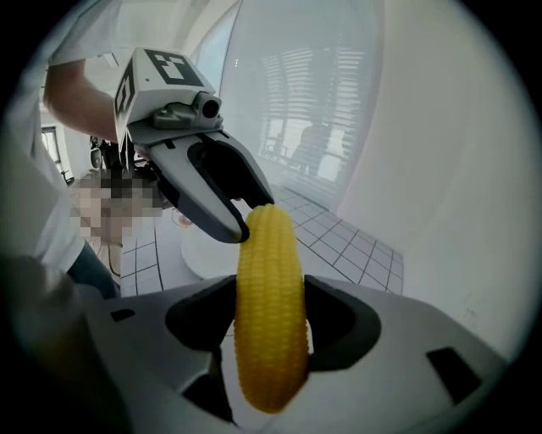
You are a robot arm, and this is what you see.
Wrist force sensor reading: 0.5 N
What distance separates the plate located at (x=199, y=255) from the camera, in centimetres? 22.0
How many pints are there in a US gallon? There are 8 pints in a US gallon.
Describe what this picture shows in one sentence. A wide-angle view from a gripper shows it holding a yellow corn cob while a second hand-held gripper touches the top of it, with a white plate and a tiled surface behind.
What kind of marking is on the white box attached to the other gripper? A black and white square marker
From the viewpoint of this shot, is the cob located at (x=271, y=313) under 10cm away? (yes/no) Yes.
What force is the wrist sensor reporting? 0.5 N
